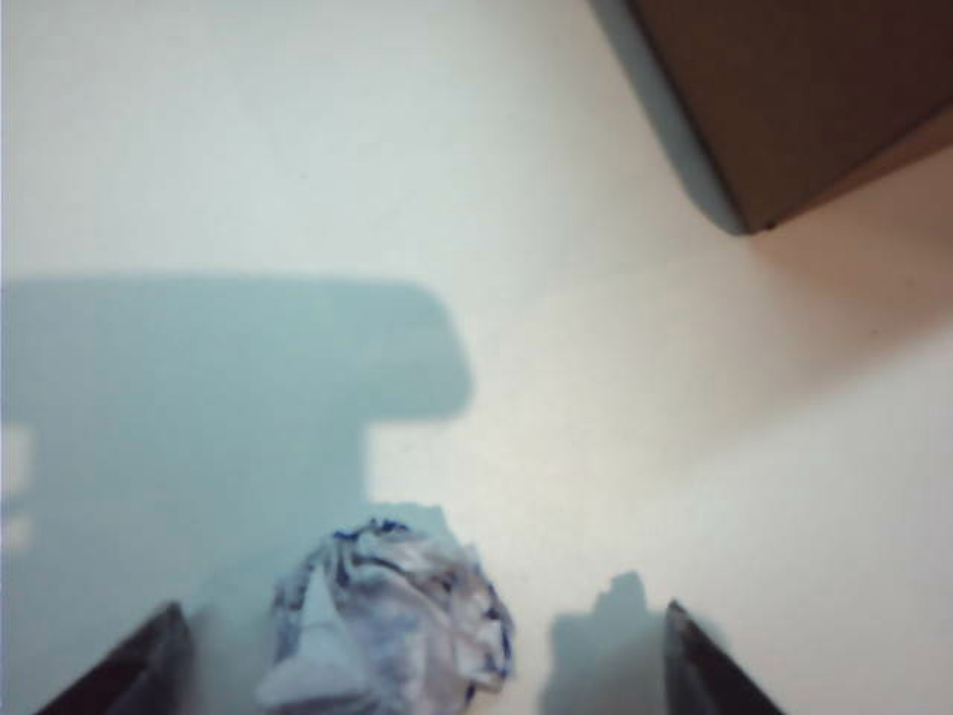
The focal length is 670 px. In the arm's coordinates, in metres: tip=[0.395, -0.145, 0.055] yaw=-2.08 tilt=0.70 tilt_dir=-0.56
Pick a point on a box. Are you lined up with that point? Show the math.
Box: at (804, 105)
Where the gripper would land if lowered straight down: (423, 630)
Gap right in the picture: about 0.052 m
Gap up in the picture: about 0.074 m
Picture right, in the arm's axes = (cos(yaw), sin(yaw)) = (cos(-2.08), sin(-2.08)) = (-0.487, -0.873)
Picture up, in the arm's axes = (-sin(yaw), cos(yaw)) = (0.873, -0.487)
Move = gap right * picture right + gap up * picture up = 0.052 * (-0.487, -0.873) + 0.074 * (0.873, -0.487) = (0.039, -0.081) m
Goal = tip + move = (0.395, -0.145) + (0.039, -0.081) = (0.434, -0.226) m
Length of the move = sqrt(0.039^2 + (-0.081)^2) = 0.090 m
Lined up (within 0.02 m)? 0.090 >= 0.02, so no
